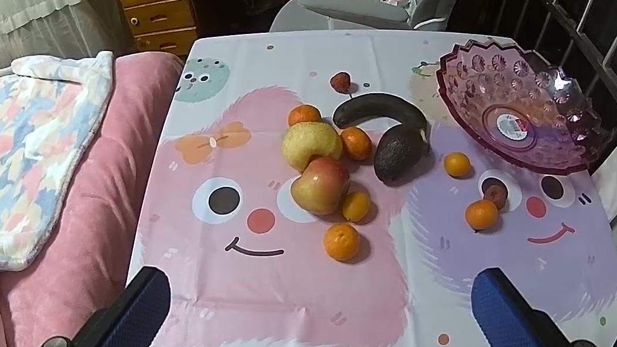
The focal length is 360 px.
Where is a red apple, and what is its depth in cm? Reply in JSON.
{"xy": [319, 185], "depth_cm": 38.9}
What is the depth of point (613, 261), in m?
0.363
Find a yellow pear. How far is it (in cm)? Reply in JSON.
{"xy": [310, 144], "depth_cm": 41.8}
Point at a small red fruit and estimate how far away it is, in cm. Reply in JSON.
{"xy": [341, 81], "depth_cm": 53.4}
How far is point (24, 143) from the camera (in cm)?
67.5
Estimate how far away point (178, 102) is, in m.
0.555
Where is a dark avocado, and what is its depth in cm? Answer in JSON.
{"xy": [398, 153], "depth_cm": 42.6}
